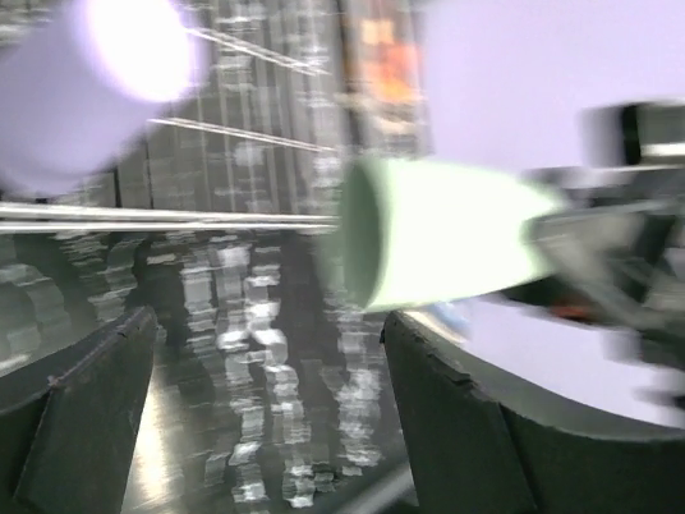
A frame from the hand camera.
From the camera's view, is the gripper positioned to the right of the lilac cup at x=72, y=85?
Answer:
yes
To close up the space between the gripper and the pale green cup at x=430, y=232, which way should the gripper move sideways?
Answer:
right
